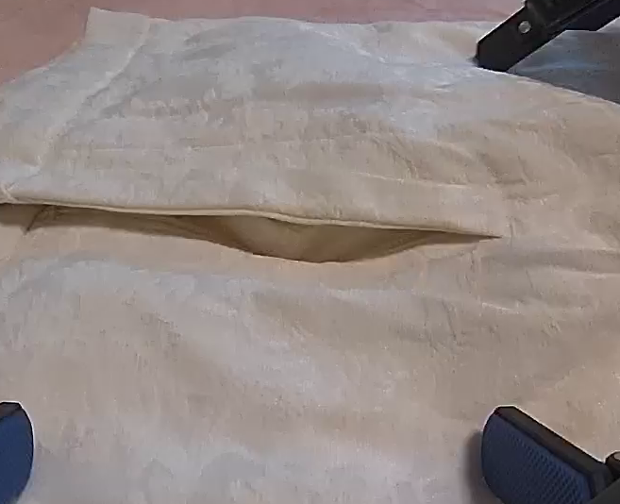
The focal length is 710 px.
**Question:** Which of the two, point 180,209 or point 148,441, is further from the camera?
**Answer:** Point 180,209, by depth.

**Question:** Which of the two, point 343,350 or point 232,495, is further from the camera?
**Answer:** Point 343,350, by depth.

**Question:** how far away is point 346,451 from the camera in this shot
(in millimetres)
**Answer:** I'd estimate 135 mm.

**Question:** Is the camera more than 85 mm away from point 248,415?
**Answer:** yep

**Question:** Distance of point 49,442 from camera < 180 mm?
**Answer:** yep

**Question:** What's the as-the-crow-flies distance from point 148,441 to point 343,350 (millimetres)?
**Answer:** 45 mm or so.

